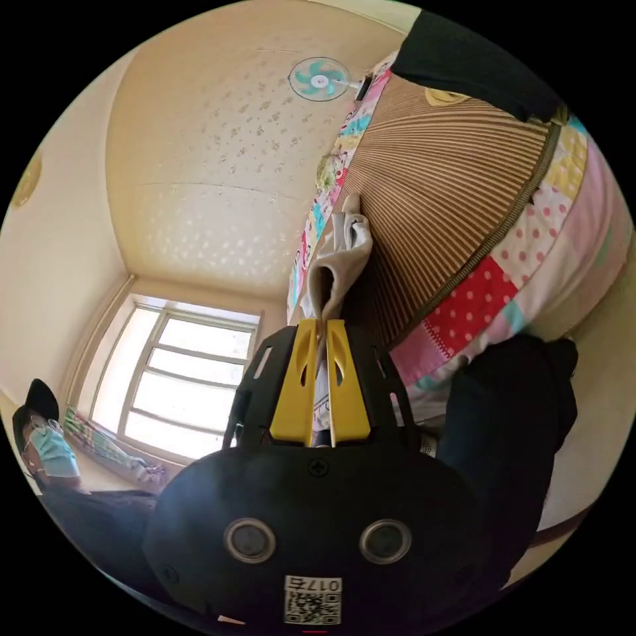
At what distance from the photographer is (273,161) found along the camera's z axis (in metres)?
1.323

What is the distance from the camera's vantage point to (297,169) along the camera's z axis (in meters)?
1.401
